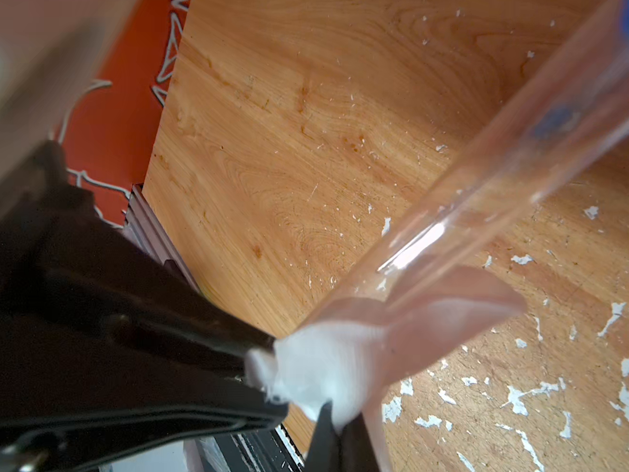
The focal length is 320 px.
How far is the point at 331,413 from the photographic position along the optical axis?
85mm

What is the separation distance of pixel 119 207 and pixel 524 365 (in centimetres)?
73.1

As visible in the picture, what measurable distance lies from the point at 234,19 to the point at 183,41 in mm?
144

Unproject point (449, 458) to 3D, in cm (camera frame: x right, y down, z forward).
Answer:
(9.9, 15.1, 22.6)

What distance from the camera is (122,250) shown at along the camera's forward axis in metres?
0.104

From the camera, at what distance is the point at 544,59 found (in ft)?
0.626

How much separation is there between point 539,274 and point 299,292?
21.6 centimetres

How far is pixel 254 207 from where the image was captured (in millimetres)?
394

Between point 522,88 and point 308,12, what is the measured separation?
236mm

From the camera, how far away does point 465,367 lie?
0.220 metres

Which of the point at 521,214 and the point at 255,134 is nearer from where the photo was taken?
the point at 521,214

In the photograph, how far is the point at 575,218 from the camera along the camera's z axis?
178 millimetres

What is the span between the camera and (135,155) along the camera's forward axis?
65.3cm

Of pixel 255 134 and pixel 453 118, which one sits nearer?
pixel 453 118

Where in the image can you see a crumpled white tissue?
[314, 369]

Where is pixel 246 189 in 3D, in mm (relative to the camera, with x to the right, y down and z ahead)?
(-82, -54, 406)

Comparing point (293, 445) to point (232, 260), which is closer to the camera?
point (293, 445)

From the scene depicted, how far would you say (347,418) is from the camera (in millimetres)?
83
